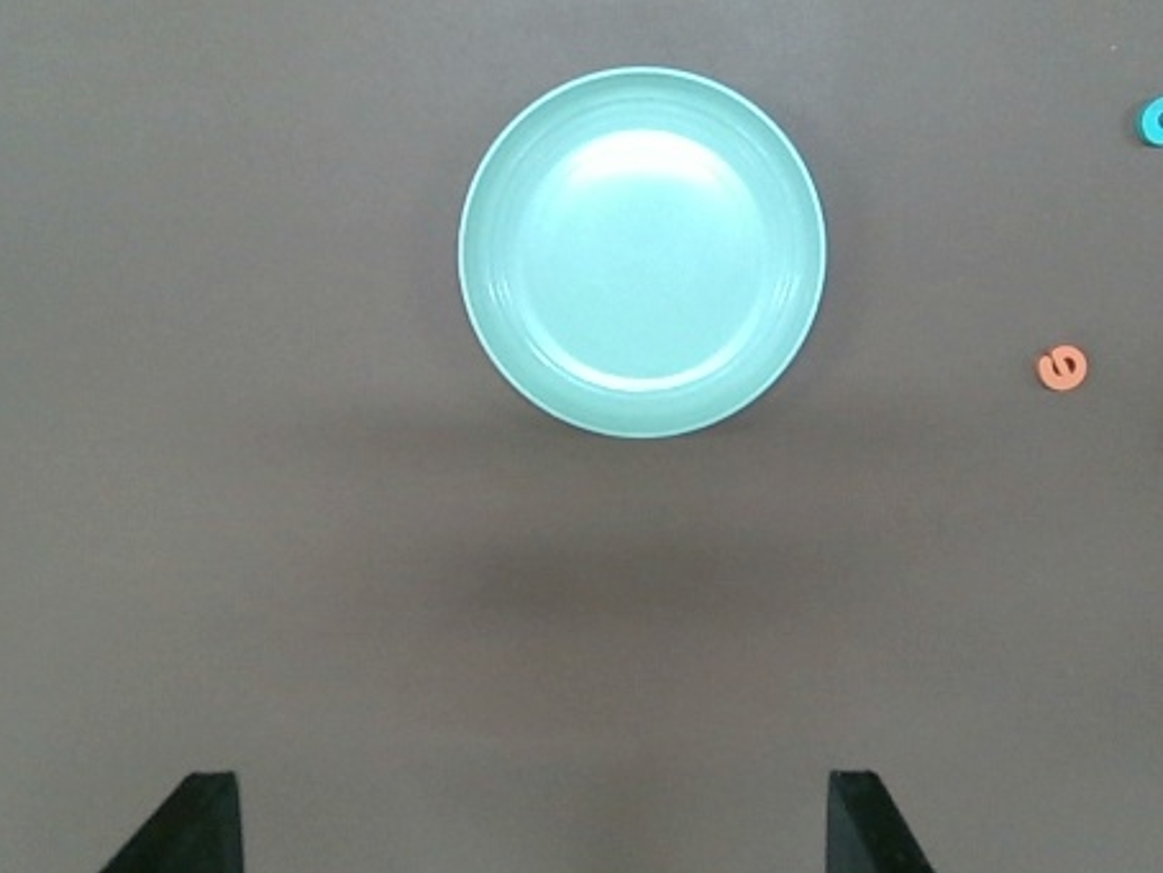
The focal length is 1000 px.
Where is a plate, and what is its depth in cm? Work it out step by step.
Pixel: (639, 221)
Edge pixels: (641, 67), (641, 436)
Size in pixels = 436 - 67 = 369 px
Real size: about 19.7 cm
Depth = focal length * real size / size in pixels = 1000 * 19.7 / 369 = 53.4 cm
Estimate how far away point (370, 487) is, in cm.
59.2
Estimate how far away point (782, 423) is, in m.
0.574
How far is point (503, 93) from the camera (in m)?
0.542
